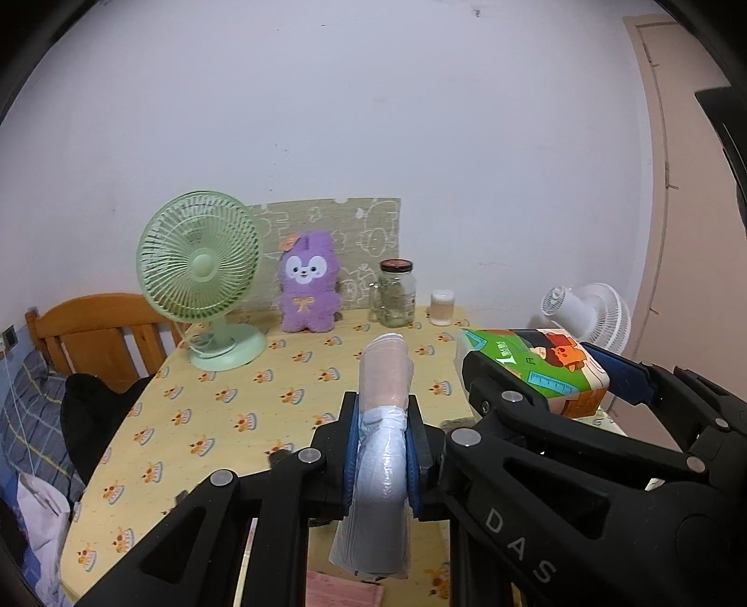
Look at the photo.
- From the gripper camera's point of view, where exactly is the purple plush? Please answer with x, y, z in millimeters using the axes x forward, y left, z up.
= (588, 142, 86)
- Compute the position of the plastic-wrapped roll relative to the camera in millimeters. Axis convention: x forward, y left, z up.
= (92, -3, -31)
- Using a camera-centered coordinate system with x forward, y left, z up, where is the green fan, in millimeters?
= (369, 263, 75)
